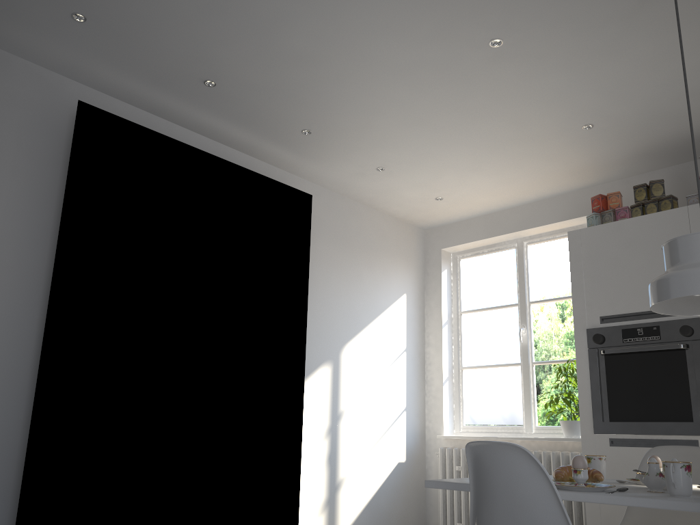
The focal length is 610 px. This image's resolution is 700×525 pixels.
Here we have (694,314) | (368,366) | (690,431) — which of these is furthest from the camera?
(368,366)

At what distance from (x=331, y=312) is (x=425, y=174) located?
1164 millimetres

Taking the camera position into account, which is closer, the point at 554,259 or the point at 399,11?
the point at 399,11

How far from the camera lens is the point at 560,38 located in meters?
2.74

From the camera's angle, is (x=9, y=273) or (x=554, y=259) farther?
(x=554, y=259)

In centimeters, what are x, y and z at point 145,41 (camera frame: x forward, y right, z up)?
(283, -96, 114)

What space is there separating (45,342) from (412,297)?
3.01 m

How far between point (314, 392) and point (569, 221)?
2217mm

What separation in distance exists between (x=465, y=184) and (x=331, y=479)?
2.25 meters

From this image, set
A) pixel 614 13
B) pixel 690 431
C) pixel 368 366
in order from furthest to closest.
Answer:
pixel 368 366 → pixel 690 431 → pixel 614 13

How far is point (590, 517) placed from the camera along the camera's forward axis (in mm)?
3402

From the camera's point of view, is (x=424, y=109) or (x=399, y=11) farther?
(x=424, y=109)

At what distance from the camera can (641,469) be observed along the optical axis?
2.61 m

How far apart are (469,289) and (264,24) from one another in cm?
301

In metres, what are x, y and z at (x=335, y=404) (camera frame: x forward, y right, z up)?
(4.20, -0.10, -0.82)

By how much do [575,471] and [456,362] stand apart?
3.11m

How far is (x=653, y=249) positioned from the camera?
3444 millimetres

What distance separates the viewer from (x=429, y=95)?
127 inches

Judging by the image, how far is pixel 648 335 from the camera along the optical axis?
132 inches

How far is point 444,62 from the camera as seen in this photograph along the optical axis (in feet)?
9.62

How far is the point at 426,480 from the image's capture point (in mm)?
2127

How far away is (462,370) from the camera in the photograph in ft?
16.3

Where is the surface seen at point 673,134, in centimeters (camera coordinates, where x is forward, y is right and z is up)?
(356, 190, 89)
